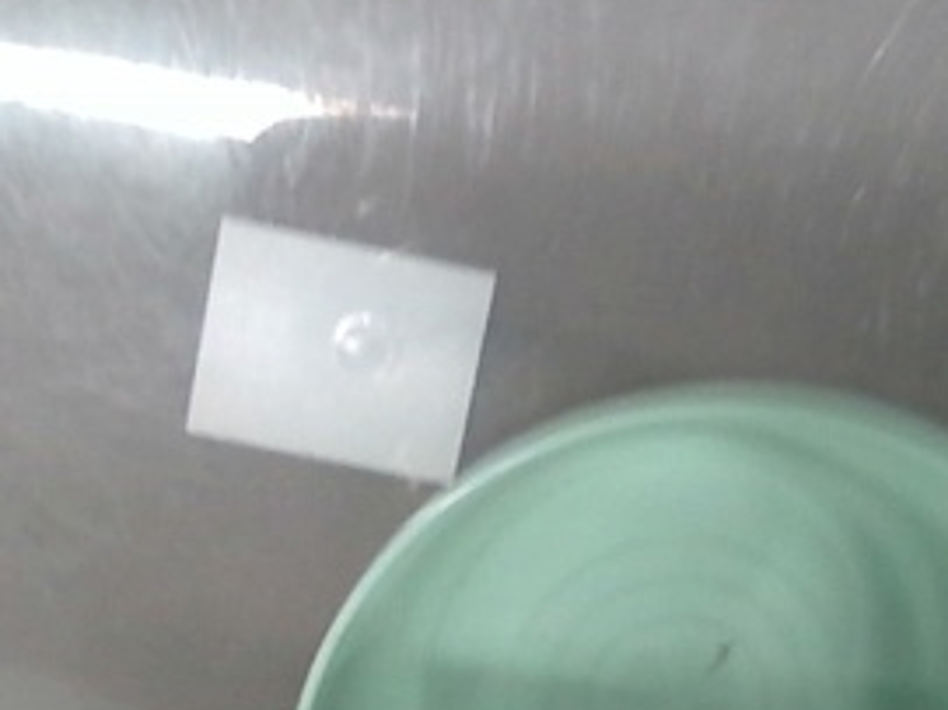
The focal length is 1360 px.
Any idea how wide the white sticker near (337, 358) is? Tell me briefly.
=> Close to 46 mm.
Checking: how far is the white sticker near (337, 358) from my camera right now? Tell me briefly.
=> I'd estimate 225 mm.
